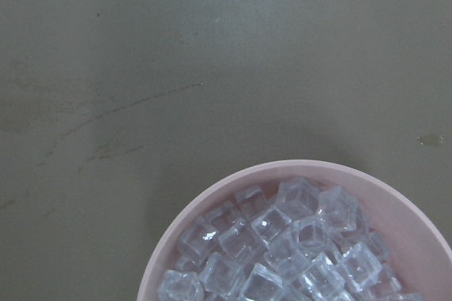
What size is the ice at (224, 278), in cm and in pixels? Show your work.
True span ≈ 2.7 cm
Endpoints: (204, 268), (240, 286)
Span in pixels = √((240 - 204)² + (286 - 268)²) = 40 px
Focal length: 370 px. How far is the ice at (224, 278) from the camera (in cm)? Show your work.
Depth = focal length · true span / span in pixels = 370 · 2.7 / 40 = 25.0 cm
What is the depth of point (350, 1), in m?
0.345
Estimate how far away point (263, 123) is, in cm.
32.9
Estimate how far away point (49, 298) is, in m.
0.308
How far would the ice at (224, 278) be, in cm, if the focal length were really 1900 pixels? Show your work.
Depth = focal length · true span / span in pixels = 1900 · 2.7 / 40 = 128.2 cm
